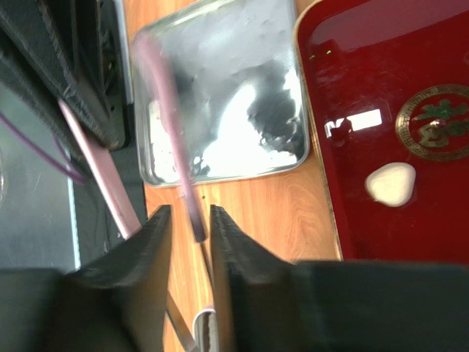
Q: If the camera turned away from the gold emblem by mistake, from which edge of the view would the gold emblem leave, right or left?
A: Right.
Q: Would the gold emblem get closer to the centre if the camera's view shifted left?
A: No.
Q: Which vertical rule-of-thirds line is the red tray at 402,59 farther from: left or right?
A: Left.
